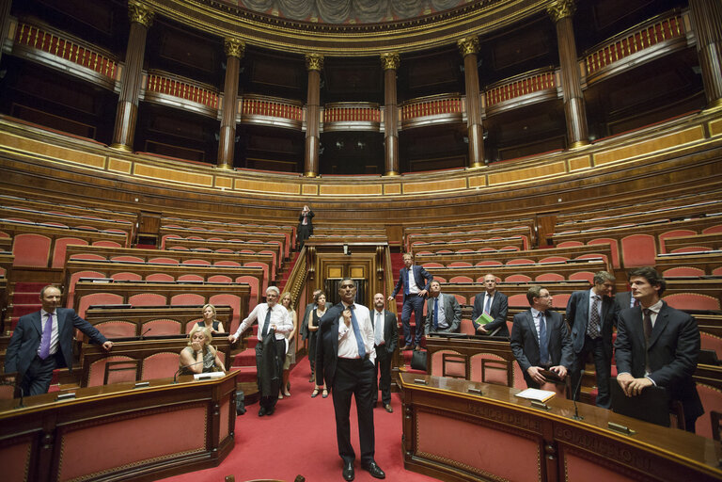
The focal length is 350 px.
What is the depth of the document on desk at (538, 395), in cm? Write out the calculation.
Edge pixels: (517, 393), (551, 398)
Real size ≈ 18.6 cm
Apparent size = √((551 - 517)² + (398 - 393)²) = 34 px
Distance from the camera = focal length · real size / apparent size = 350 · 18.6 / 34 = 191.5 cm
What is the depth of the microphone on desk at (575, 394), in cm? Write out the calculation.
Edge pixels: (578, 377), (578, 420)
Real size ≈ 19.6 cm
Apparent size = 420 - 377 = 43 px
Distance from the camera = focal length · real size / apparent size = 350 · 19.6 / 43 = 159.5 cm
